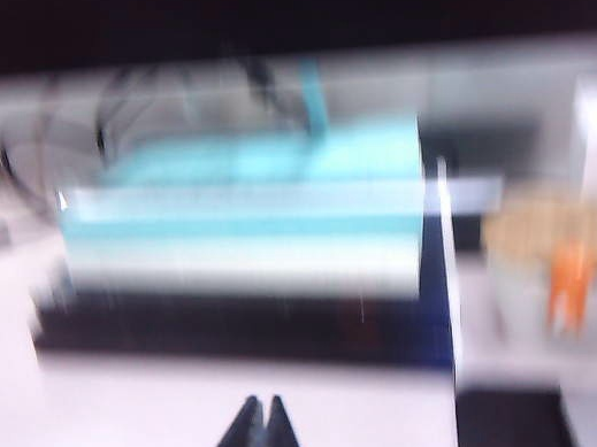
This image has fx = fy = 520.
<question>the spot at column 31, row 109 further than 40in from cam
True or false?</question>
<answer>False.</answer>
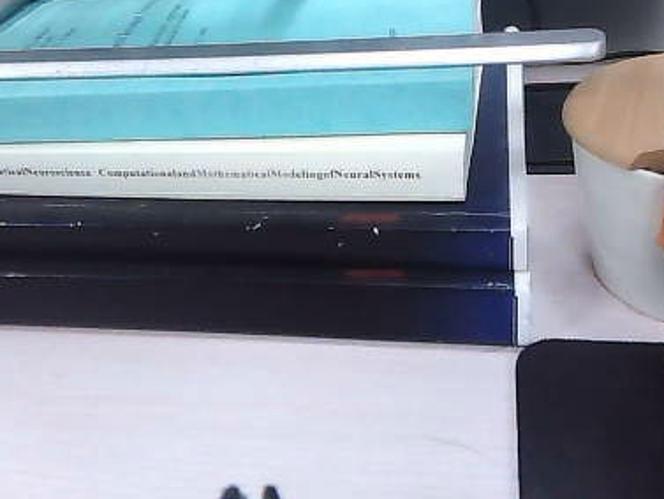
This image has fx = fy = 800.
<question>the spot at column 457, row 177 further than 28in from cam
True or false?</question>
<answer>False.</answer>
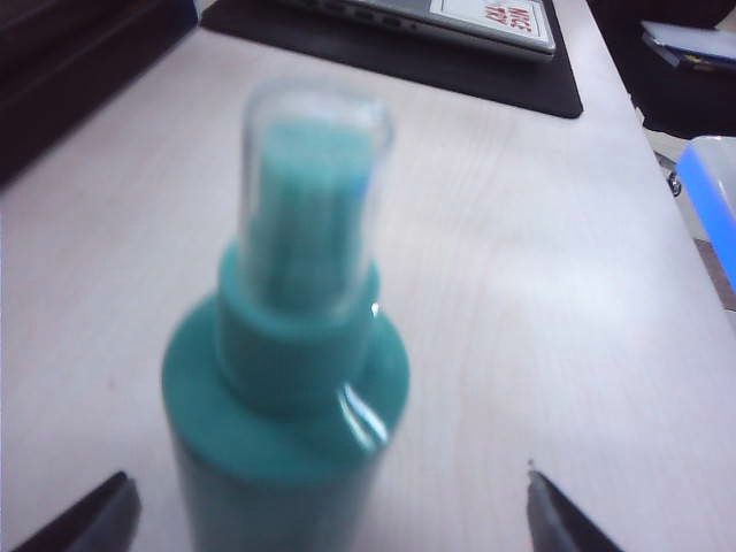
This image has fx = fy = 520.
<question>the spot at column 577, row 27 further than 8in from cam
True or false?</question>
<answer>True.</answer>
